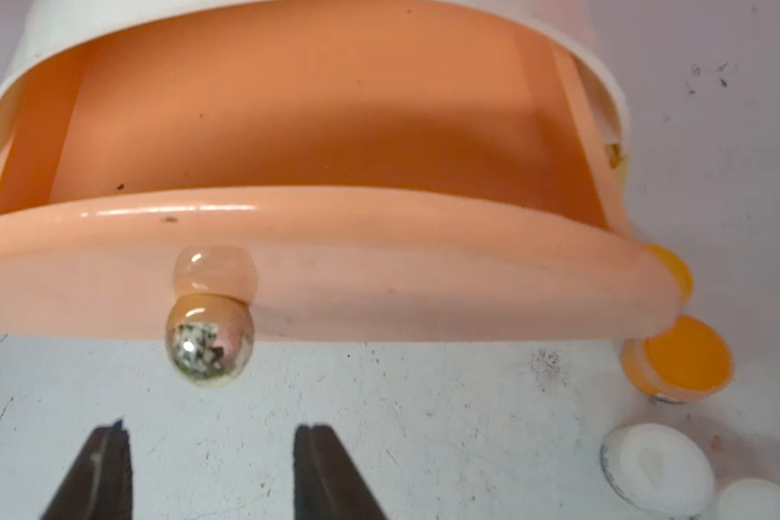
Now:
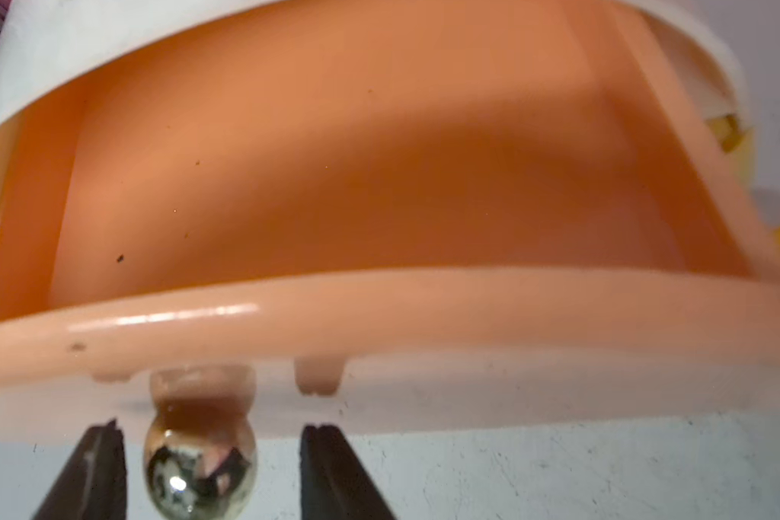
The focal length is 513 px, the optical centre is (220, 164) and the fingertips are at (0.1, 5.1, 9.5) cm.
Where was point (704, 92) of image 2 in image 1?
[603, 125]
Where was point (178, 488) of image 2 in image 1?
[192, 352]
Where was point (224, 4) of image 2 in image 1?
out of view
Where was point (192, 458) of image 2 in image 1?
[209, 331]
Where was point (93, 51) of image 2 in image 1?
[174, 2]
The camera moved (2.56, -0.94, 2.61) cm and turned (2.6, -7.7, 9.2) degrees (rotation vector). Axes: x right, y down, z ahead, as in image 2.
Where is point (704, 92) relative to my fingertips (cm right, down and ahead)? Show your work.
Same point in image 1: (603, 125)
Lens distortion: small, but non-square pixels can throw off triangulation
Estimated depth ≈ 10.5 cm
Right of the camera = (x − centre x) × depth / focal length = (704 − 220) × 10.5 / 513 = 9.9 cm
Down from the camera = (y − centre y) × depth / focal length = (92 − 164) × 10.5 / 513 = -1.5 cm
From the fingertips = (right, down, depth) − fingertips = (9.9, -1.5, 10.5) − (0.1, 5.1, 9.5) = (9.8, -6.6, 1.0) cm
Between the fingers? no
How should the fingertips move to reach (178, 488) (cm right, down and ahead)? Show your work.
Same point in image 1: (192, 352)
Lens distortion: small
With the camera's turn undone = (192, 352) rotated by (-2.6, 7.7, -9.2) degrees = (294, 376)
Disparity in x = 294 − 178 = 116 px
Pixels from centre = 294 − 220 = 74 px
Depth = (focal length × move right − pixels from centre × move ahead) / disparity = (513 × 2.56 − 74 × 2.61) / 116 = (1313.28 − 193.14) / 116 = 1120.14 / 116 = 9.7 cm
Right of the camera ≈ -0.8 cm
Down from the camera ≈ 5.7 cm
From the fingertips = (right, down, depth) − fingertips = (-0.8, 5.7, 9.7) − (0.1, 5.1, 9.5) = (-0.9, 0.6, 0.2) cm
Between the fingers? yes
